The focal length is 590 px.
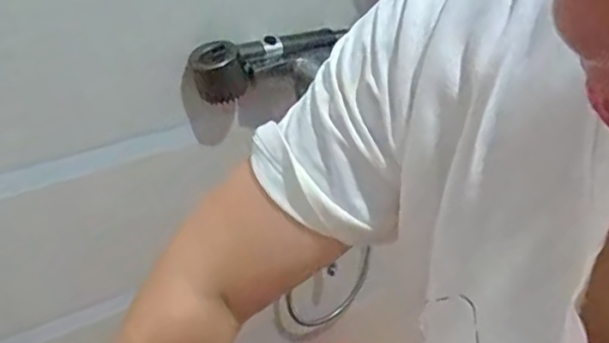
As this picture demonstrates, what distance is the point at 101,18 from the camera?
100.0cm

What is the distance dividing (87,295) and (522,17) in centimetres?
95.5

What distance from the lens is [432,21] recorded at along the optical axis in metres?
0.27

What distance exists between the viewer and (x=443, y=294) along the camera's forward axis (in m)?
0.30

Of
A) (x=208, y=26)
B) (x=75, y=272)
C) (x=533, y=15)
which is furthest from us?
(x=208, y=26)

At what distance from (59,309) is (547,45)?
0.95 meters

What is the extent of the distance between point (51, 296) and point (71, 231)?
10.9cm

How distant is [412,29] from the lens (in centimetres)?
28.1

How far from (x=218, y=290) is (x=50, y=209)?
2.229 feet

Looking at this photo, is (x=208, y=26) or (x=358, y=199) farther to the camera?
(x=208, y=26)

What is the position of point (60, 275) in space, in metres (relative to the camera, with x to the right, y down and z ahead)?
(-0.401, 0.171, 0.976)

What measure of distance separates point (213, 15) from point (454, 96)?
1030mm

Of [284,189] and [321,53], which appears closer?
[284,189]

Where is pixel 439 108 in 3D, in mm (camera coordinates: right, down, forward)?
(63, -29, 276)

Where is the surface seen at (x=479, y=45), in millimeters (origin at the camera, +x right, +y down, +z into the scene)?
(77, -56, 261)

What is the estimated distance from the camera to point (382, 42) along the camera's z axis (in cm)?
29.1

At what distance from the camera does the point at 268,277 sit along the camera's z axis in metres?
0.35

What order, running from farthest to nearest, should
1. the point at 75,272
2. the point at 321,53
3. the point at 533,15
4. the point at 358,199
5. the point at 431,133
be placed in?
the point at 75,272
the point at 321,53
the point at 358,199
the point at 431,133
the point at 533,15

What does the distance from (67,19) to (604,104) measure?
2.758 ft

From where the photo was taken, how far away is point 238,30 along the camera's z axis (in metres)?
1.30

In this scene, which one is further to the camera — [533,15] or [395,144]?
[395,144]

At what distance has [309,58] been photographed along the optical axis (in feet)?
2.92

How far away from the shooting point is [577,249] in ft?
0.80
